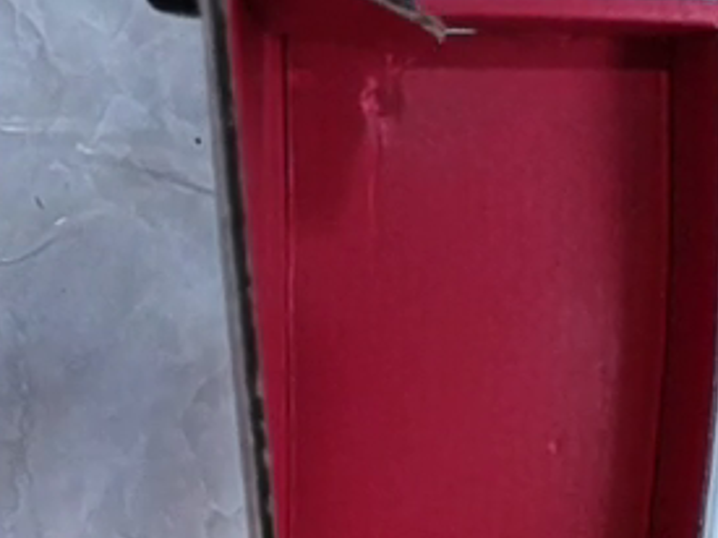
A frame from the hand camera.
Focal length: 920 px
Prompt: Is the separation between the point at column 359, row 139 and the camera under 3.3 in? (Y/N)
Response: N

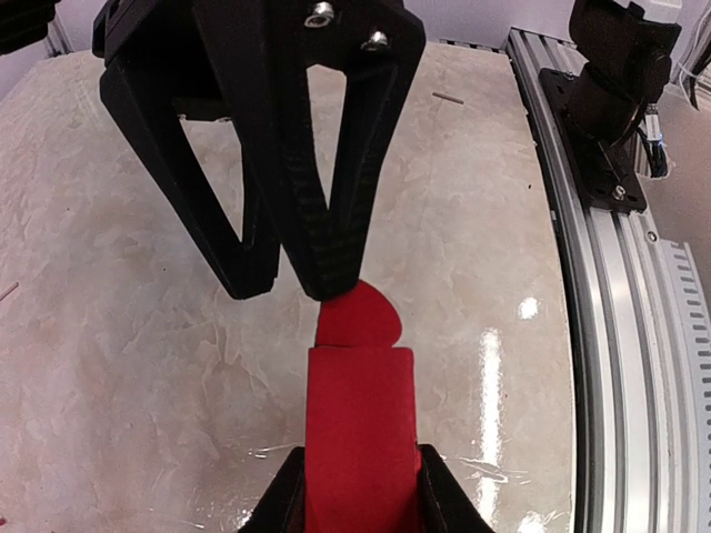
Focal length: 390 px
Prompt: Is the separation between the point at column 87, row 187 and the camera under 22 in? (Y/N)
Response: Y

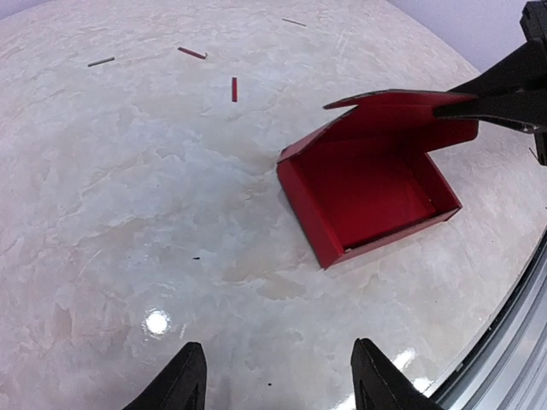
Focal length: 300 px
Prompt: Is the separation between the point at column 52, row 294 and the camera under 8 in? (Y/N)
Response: Y

